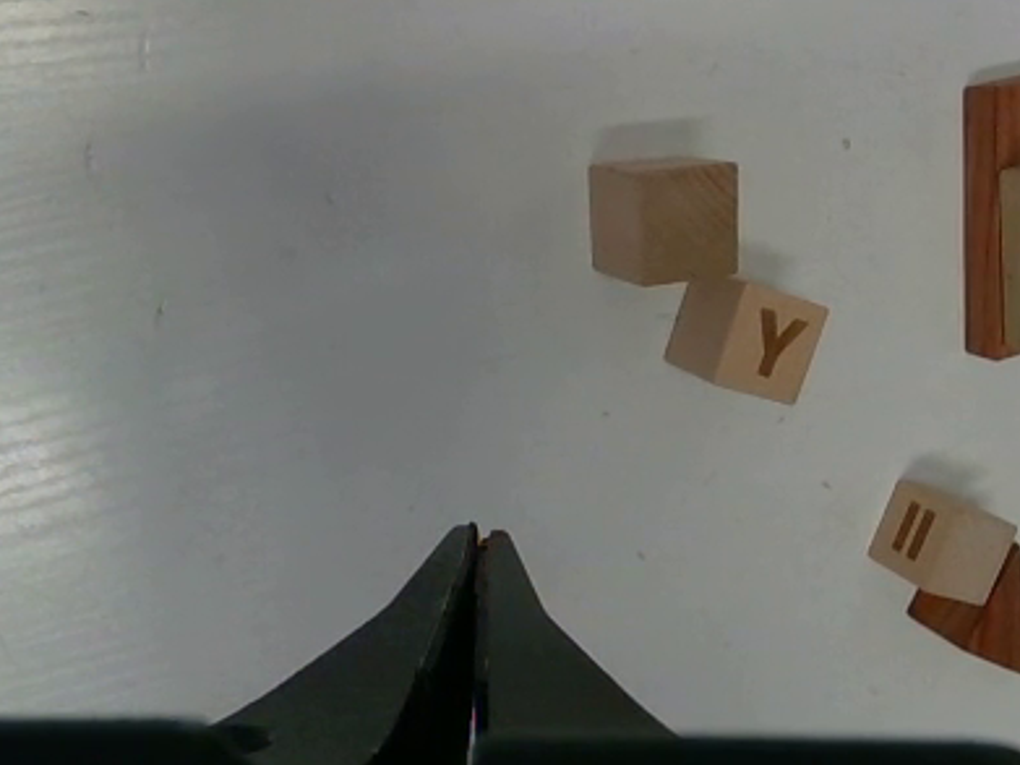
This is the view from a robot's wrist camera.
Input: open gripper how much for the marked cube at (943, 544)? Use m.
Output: 0.041 m
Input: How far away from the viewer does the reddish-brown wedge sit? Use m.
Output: 0.353 m
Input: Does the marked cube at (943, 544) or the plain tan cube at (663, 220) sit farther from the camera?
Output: the marked cube
